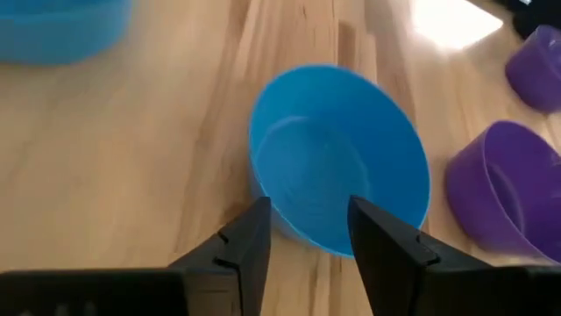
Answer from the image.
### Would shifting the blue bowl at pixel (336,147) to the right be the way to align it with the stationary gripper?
No.

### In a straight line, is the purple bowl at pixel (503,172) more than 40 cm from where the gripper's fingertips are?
No.

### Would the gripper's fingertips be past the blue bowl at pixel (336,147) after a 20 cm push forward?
Yes.

